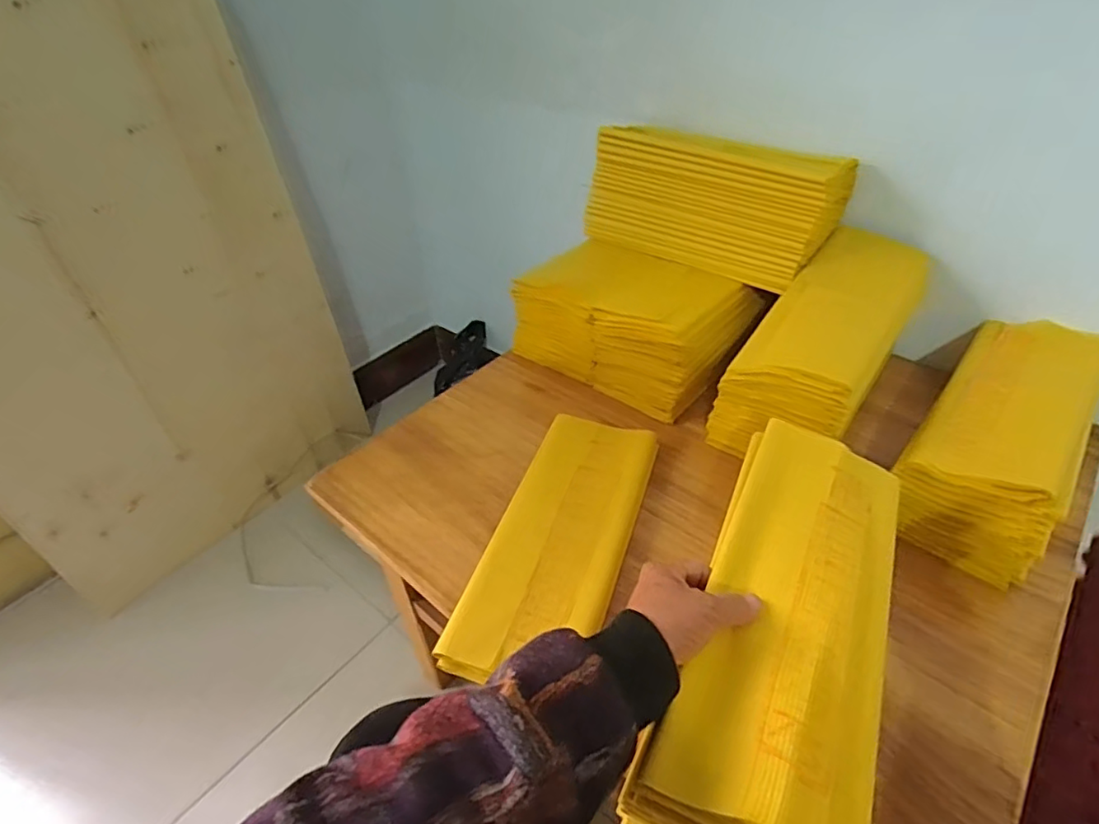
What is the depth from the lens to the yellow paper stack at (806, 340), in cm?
69.3
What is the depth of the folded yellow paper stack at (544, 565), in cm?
58.2
